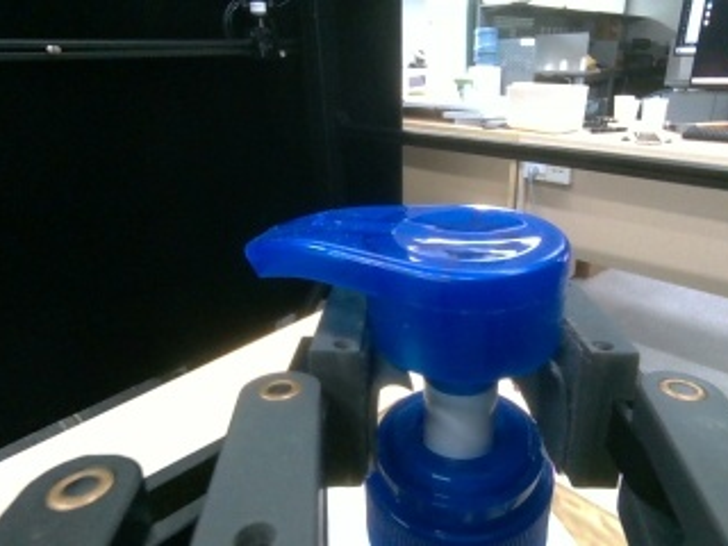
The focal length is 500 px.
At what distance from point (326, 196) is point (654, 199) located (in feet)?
3.285

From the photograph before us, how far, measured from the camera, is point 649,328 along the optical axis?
1.760 meters

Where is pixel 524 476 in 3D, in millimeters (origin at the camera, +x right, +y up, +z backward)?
(26, -33, -79)

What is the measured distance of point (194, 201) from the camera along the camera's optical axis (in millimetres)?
1405

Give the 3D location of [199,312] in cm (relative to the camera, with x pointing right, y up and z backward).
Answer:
(-48.8, -11.9, -151.7)

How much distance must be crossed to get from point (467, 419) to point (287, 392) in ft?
0.095

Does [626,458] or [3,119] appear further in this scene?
[3,119]

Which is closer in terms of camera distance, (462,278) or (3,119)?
(462,278)

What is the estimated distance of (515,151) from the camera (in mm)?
1180

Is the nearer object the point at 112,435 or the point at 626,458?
the point at 626,458

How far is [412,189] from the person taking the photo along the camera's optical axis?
2091mm

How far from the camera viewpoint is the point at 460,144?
50.08 inches

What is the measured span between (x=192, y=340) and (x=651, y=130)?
1605 millimetres

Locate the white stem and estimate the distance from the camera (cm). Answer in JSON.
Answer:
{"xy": [458, 419], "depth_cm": 7.8}

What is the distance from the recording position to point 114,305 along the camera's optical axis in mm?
1340

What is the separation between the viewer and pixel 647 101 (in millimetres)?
1639

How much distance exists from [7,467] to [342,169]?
1.241 m

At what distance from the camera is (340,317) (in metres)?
0.083
